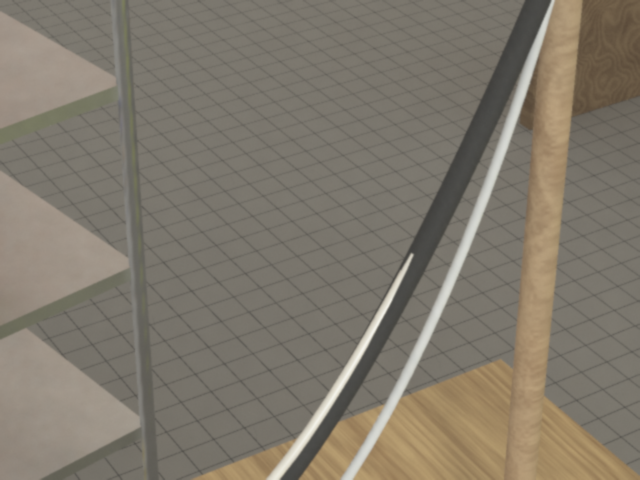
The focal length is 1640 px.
Okay, pixel (583,43) versus pixel (517,6): which one's closer to the camera?
=> Comparing pixel (583,43) with pixel (517,6), the nearer to the camera is pixel (583,43).
How much further from the camera does pixel (527,429) appear to be than pixel (566,19)?
=> Pixel (527,429) is more remote from the camera than pixel (566,19) by 12.8 cm.
Depth reading at pixel (539,246)?
=> Pixel (539,246) appears at a camera distance of 81.4 cm.
What is the true 3D distance from pixel (539,246) to pixel (517,6)?
=> Measured in 3D, the distance from pixel (539,246) to pixel (517,6) is 298.4 cm.
How far is pixel (522,9) from me, looking through this camera?
=> In this image, the depth of pixel (522,9) is roughly 73.9 cm.
Determine whether pixel (542,150) is located at a distance greater than 40 cm from the camera. (yes/no)
=> Yes
Estimate, in the real 3D scene, the distance from pixel (542,150) to pixel (522,9).
=> The actual distance between pixel (542,150) and pixel (522,9) is close to 7.9 cm.
